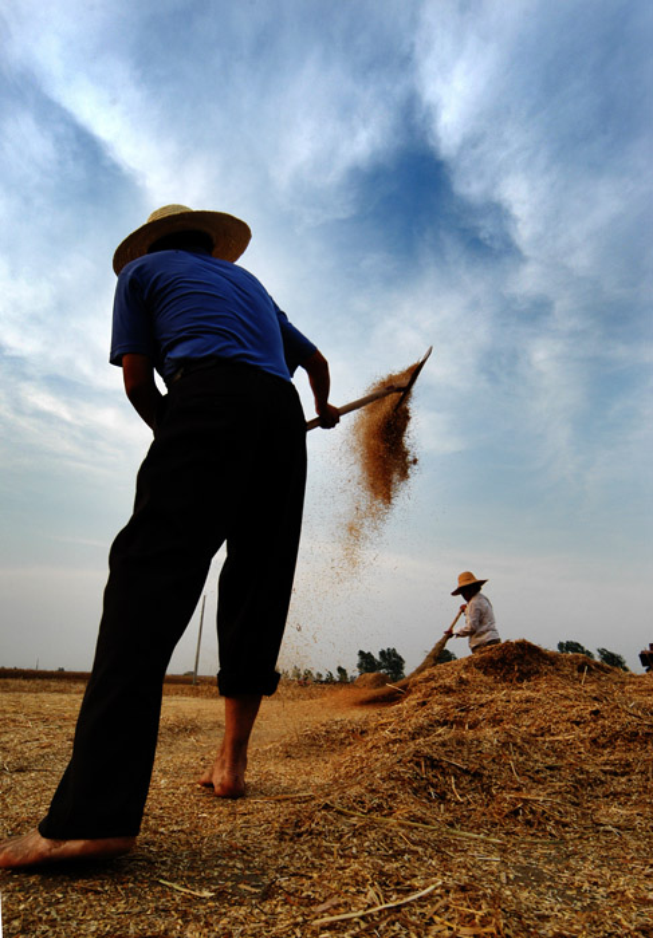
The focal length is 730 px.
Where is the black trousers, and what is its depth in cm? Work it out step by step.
Pixel: (168, 570)
Edge pixels: (87, 835), (268, 377)
Apparent span = sqrt((268 - 87)^2 + (835 - 377)^2) = 492 px
Physical span: about 104.9 cm
Distance from the camera = focal length * physical span / apparent span = 730 * 104.9 / 492 = 155.6 cm
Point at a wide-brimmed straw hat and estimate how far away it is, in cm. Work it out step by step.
Pixel: (185, 221)
Edge pixels: (118, 245), (248, 227)
Apparent span = sqrt((248 - 118)^2 + (245 - 227)^2) = 131 px
Physical span: about 37.4 cm
Distance from the camera = focal length * physical span / apparent span = 730 * 37.4 / 131 = 208.4 cm
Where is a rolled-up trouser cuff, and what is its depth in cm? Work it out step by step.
Pixel: (247, 684)
Edge pixels: (217, 685), (278, 682)
Apparent span = sqrt((278 - 217)^2 + (685 - 682)^2) = 61 px
Physical span: about 15.2 cm
Distance from the camera = focal length * physical span / apparent span = 730 * 15.2 / 61 = 181.9 cm
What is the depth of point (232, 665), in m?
1.838
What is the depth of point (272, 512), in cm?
180.4
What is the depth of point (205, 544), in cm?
154.5
